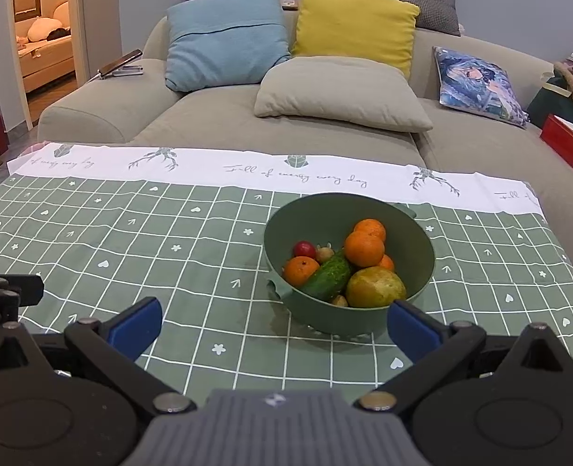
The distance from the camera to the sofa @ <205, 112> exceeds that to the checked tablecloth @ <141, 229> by 39.0 cm.
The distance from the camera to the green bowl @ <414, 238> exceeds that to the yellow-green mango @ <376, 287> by 5.6 cm.
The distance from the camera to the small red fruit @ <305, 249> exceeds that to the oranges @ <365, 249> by 5.8 cm.
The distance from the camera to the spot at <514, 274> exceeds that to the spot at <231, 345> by 9.4 cm.
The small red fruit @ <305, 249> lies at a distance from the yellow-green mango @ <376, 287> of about 11.9 cm.
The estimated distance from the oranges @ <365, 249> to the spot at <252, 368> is 17.8 cm.
